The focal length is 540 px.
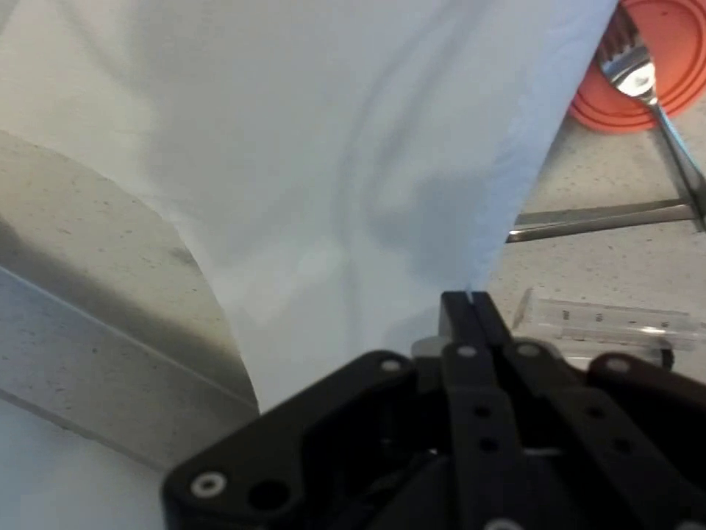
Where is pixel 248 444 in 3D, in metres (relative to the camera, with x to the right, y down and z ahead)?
(-0.018, 0.031, 0.093)

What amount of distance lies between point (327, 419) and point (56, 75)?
0.340 m

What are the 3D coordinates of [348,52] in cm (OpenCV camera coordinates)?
(-0.2, -11.6, 29.7)

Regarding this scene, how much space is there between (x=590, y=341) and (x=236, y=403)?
347mm

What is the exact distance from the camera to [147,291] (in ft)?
1.559

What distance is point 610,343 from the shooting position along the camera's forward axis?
0.463 meters

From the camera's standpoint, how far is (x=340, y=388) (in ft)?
0.360

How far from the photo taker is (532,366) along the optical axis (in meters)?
0.119

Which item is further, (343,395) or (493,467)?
(343,395)

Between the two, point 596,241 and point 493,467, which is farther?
point 596,241

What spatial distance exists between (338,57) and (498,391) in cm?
24.7

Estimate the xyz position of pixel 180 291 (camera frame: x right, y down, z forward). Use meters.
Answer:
(-0.149, 0.023, 0.470)

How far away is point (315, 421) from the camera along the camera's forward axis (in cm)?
9.9

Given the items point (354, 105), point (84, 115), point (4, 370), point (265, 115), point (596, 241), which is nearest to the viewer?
point (354, 105)

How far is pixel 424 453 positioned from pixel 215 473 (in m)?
0.056

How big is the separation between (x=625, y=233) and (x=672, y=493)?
36.0 cm

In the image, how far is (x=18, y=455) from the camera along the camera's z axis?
467mm

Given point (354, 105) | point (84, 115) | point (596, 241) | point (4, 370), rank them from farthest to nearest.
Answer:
point (4, 370)
point (596, 241)
point (84, 115)
point (354, 105)

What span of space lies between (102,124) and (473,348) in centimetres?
33.7

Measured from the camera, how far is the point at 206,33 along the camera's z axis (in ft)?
1.059

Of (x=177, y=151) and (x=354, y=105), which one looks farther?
(x=177, y=151)

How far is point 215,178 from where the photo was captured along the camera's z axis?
0.366 meters

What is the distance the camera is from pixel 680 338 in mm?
455
